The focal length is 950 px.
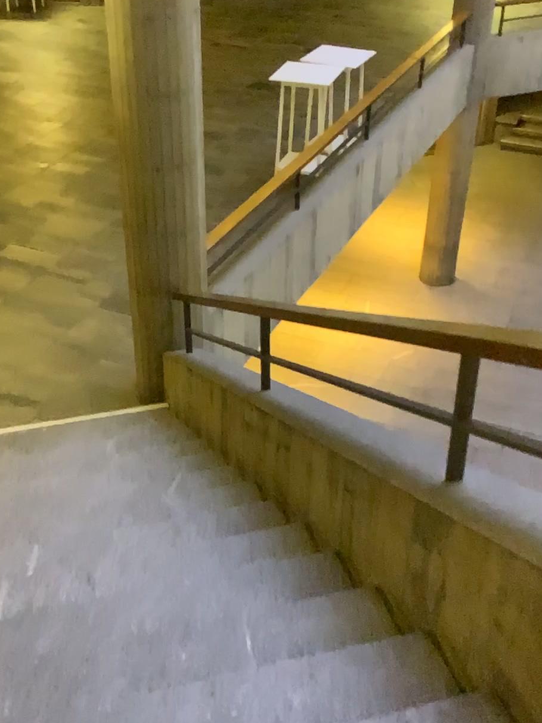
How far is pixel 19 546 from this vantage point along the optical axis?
370cm

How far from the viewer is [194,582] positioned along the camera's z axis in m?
3.12

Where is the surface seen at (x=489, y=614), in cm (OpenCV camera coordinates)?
(49, 57, 213)

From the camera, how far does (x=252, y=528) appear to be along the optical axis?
363cm

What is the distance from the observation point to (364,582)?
9.60ft

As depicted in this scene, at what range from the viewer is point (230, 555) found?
3348 mm

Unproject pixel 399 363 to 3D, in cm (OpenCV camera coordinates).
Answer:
(38, 1, 277)

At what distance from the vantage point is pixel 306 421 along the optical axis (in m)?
3.40

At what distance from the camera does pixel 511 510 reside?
7.23 feet

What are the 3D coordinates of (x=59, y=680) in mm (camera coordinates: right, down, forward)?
(-565, 857, 2492)

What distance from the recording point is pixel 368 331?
261cm

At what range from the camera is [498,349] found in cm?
203
